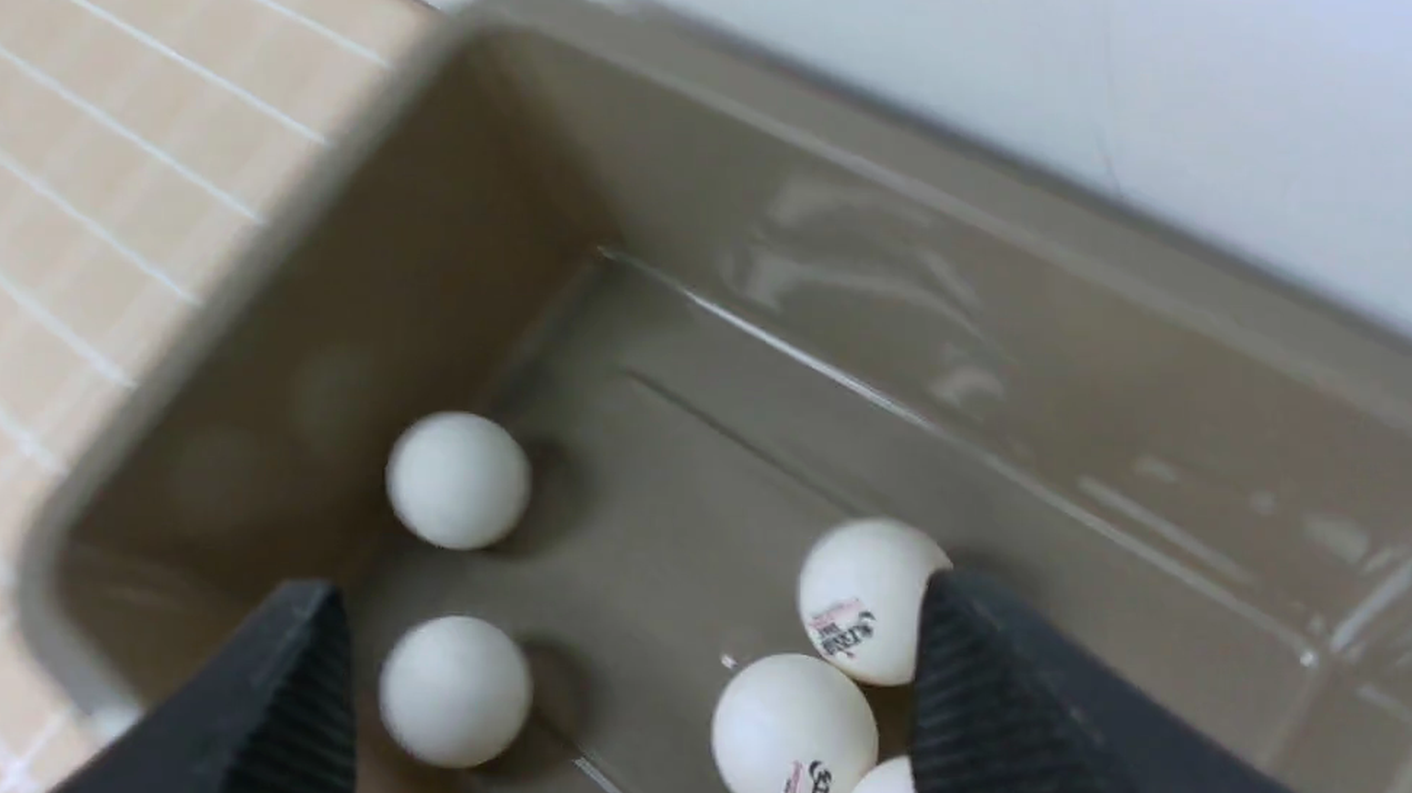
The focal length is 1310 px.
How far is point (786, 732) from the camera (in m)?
0.313
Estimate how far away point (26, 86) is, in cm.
60.0
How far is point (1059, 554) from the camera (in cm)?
34.4
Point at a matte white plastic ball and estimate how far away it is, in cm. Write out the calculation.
Position in the image: (792, 722)
Edge pixels: (723, 691), (854, 783)
Span in the image = √((854 - 723)² + (783 - 691)²) = 160 px
True span ≈ 3.7 cm
Distance = focal length × true span / span in the image = 1310 × 3.7 / 160 = 30.3 cm
